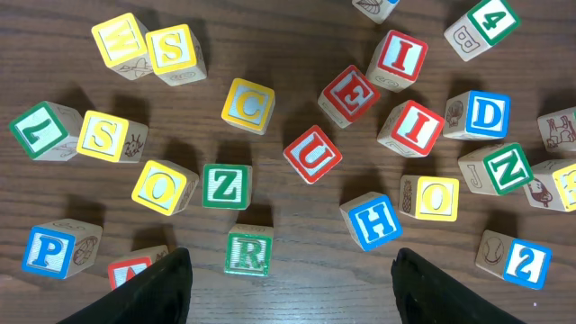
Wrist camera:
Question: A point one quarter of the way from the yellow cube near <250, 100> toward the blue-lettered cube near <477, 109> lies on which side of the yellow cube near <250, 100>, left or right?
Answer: right

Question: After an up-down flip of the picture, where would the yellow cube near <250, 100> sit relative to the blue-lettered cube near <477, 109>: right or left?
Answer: left

